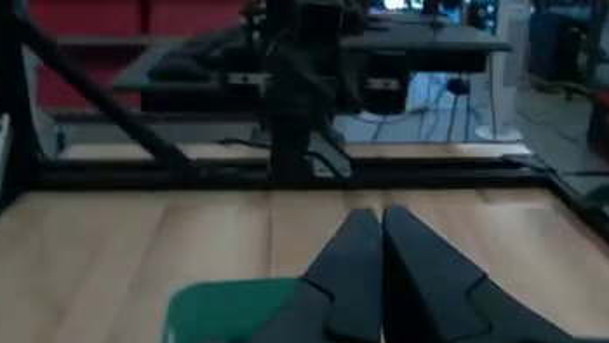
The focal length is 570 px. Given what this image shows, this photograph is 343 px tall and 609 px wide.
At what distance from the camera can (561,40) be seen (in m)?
4.541

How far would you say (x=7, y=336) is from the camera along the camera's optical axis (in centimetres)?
49.6

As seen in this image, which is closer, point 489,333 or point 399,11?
point 489,333

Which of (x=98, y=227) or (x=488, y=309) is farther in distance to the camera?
(x=98, y=227)

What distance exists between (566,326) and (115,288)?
1.393 feet

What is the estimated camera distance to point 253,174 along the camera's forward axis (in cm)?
78.7

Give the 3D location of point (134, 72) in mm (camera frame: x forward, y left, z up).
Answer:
(1122, 337, 198)

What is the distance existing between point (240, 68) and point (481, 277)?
1.582 ft

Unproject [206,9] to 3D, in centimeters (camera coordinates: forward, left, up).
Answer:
(256.0, 44.9, 74.2)

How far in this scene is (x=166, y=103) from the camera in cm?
104.9

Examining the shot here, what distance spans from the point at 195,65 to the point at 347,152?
1.320 ft

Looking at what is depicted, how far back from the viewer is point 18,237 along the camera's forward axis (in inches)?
25.58

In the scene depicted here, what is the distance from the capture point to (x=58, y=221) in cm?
68.5

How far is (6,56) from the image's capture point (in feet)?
2.313

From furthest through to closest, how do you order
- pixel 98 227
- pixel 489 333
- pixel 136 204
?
pixel 136 204, pixel 98 227, pixel 489 333

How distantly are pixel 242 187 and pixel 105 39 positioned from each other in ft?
6.564

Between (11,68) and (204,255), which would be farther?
(11,68)

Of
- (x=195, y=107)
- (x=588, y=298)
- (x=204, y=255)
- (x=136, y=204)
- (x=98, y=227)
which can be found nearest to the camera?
(x=588, y=298)

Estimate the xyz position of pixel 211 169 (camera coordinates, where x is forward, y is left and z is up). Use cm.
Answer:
(78.9, 12.8, 0.4)

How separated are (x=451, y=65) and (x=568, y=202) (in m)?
0.430

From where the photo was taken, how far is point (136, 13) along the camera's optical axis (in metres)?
2.523

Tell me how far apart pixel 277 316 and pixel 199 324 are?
423 millimetres

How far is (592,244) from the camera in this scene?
64.9 cm
